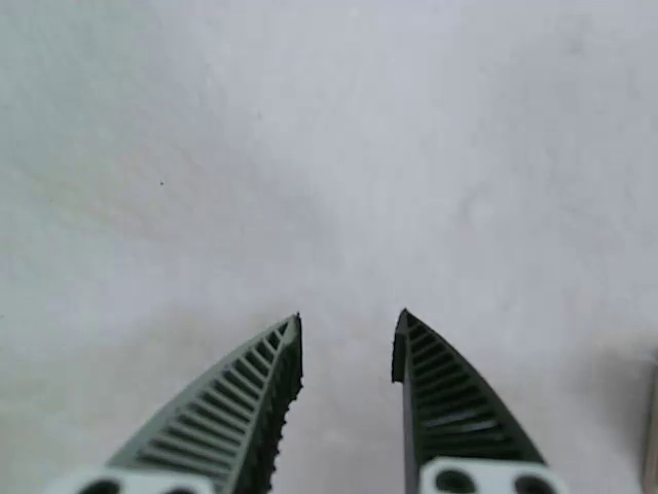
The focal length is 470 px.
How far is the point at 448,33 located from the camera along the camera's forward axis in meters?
0.139

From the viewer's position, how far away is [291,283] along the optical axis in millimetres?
144

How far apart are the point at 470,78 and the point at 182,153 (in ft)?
0.291

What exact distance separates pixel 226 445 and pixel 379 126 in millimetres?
97

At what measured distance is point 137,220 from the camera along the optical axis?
140 mm

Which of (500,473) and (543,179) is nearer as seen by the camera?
(500,473)

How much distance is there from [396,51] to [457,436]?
0.106 metres

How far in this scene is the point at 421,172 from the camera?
14.3 cm

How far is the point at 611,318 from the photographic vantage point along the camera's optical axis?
0.155 metres

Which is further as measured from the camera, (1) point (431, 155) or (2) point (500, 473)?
(1) point (431, 155)

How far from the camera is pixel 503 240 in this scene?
149mm

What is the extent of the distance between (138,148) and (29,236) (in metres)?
0.042

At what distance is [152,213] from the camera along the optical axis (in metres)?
0.140

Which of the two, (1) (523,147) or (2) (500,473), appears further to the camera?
(1) (523,147)

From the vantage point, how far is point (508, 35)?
0.459 ft

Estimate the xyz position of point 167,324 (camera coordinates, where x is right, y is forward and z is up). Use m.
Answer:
(-0.047, 0.145, -0.026)

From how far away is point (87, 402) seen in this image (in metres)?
0.147

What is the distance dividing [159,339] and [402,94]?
10.5 cm

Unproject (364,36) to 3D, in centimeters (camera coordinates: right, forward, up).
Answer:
(1.3, 13.7, 6.0)

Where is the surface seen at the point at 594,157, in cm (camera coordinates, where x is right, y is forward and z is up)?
(8.7, 14.8, 2.6)

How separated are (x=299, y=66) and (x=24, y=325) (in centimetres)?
11.5
